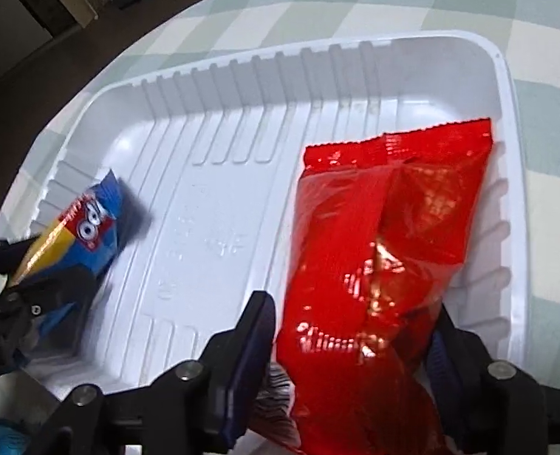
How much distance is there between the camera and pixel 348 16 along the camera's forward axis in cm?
22.1

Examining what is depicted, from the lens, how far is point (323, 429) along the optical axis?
0.086 meters

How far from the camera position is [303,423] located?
8.8 centimetres

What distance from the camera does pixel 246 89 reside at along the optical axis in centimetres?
20.7

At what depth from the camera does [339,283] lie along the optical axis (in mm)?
92

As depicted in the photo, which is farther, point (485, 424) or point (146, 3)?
point (146, 3)

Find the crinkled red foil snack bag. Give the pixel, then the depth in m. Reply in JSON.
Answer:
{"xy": [391, 247], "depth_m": 0.095}

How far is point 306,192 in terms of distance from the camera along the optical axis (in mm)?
128

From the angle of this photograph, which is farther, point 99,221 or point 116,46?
point 116,46

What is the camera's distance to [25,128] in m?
1.878

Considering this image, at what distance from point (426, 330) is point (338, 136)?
0.377 ft

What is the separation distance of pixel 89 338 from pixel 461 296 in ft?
0.658

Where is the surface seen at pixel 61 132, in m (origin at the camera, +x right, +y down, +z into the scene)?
(-0.235, -0.094, 0.337)

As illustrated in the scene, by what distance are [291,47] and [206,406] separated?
16.9 cm

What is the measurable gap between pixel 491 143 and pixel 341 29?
0.148 meters

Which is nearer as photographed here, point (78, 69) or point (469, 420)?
point (469, 420)

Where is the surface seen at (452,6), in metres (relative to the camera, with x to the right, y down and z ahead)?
(0.105, -0.141, 0.188)

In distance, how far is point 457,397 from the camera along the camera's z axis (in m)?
0.070
